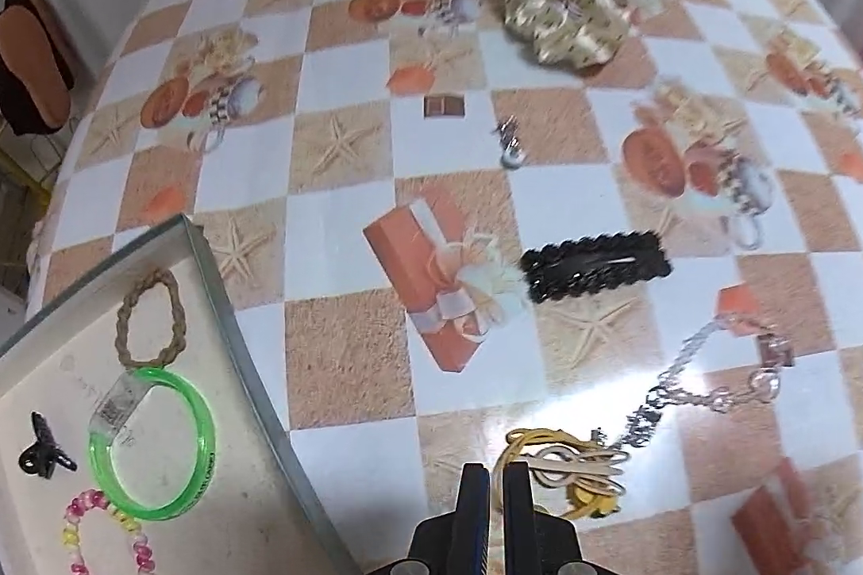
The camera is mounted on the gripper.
<question>Which side of centre would the black hair clip appear on in a copy of this photo wrongly mirrored left-to-right twice, left or right?
[a] left
[b] right</question>
<answer>[b]</answer>
<question>If the black hair clip swapped spots with whatever lies at the centre of the frame, would the black hair clip head left or right?
[a] right
[b] left</question>
<answer>[b]</answer>
<question>To set a sponge in the opposite half of the image from the part of the white tray @ x=225, y=320, should the robot put it in the right or left half?
[a] left
[b] right</question>
<answer>[b]</answer>
<question>Suppose a robot must pull the white tray @ x=225, y=320, not push it, so it ends up further off-centre in the image. Which side of the white tray @ x=225, y=320 should the gripper hold, right or left?
[a] left
[b] right</question>
<answer>[a]</answer>
